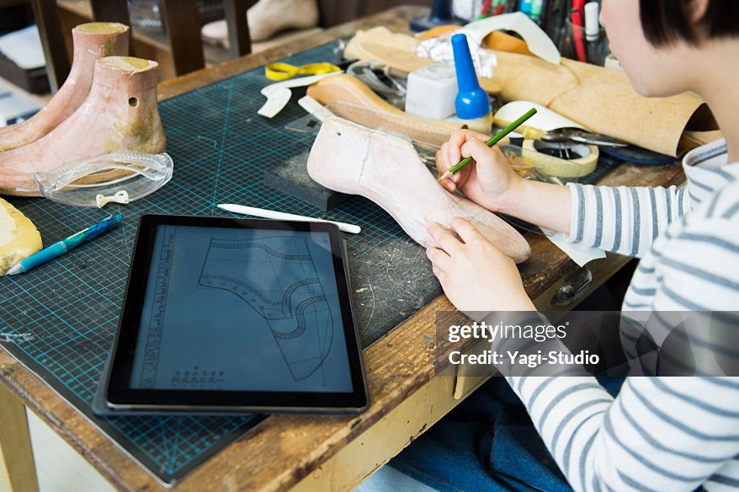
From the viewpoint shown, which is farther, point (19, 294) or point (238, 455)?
point (19, 294)

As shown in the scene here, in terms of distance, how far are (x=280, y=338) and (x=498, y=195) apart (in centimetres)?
39

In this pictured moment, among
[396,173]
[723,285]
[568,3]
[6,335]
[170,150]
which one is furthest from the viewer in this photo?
[568,3]

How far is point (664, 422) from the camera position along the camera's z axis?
0.56m

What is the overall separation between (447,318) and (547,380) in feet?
0.41

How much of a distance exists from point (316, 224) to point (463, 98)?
36 centimetres

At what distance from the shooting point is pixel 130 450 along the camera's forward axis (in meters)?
0.56

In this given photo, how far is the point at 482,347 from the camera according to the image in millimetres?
774

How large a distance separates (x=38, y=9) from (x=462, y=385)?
41.3 inches

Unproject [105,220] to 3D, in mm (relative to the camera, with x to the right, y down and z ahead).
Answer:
(-332, -32, 854)

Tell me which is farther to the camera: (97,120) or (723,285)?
(97,120)

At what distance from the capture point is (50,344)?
0.67m

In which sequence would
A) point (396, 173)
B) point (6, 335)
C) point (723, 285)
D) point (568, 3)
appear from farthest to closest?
1. point (568, 3)
2. point (396, 173)
3. point (6, 335)
4. point (723, 285)

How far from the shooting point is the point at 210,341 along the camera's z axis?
0.66 m

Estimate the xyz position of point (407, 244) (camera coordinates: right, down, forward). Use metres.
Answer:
(0.05, 0.00, 0.86)

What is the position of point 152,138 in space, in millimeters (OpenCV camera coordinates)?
(-313, -155, 984)

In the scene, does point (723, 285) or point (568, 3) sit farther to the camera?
point (568, 3)

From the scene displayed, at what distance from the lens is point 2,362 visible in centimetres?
65

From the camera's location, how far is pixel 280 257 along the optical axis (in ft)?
2.59

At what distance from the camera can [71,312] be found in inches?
28.2

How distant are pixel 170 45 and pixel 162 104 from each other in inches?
15.6

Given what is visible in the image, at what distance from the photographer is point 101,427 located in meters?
0.58

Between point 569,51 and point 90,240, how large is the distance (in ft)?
3.20
